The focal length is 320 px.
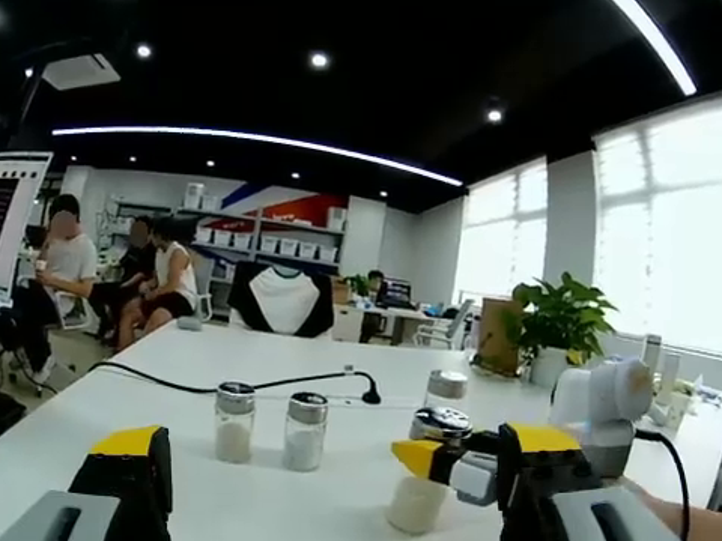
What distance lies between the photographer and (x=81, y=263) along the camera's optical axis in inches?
51.74

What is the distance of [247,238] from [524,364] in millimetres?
4663

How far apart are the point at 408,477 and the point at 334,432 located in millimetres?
222

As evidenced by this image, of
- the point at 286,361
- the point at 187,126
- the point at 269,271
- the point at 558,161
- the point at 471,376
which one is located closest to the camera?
the point at 286,361

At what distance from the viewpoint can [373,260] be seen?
533.6 centimetres

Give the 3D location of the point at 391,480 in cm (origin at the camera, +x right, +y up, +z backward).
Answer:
(4.1, -24.6, -31.4)

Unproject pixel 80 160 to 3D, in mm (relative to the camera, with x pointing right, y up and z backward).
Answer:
(-5186, 2234, -3908)

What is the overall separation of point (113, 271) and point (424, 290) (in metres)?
4.464

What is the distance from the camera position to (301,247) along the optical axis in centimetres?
499.7

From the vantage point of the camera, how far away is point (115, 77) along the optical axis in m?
1.785

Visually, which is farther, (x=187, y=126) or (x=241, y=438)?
(x=187, y=126)

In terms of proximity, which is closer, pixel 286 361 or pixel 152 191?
pixel 286 361

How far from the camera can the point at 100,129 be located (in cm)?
273.9

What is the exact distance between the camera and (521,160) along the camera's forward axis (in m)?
3.225

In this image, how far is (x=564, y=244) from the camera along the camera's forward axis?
2504 millimetres

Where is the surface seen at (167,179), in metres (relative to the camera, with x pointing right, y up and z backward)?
(-3.343, 1.664, -4.642)

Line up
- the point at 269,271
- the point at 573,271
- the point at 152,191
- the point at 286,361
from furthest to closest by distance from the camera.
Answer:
the point at 152,191, the point at 573,271, the point at 269,271, the point at 286,361

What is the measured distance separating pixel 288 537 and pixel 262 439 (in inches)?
7.09

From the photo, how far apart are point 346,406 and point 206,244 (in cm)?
485.2

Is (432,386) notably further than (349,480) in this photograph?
Yes

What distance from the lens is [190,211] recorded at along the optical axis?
4.566 m

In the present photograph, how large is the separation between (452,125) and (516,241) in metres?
1.468

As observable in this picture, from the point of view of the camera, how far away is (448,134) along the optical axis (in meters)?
3.315
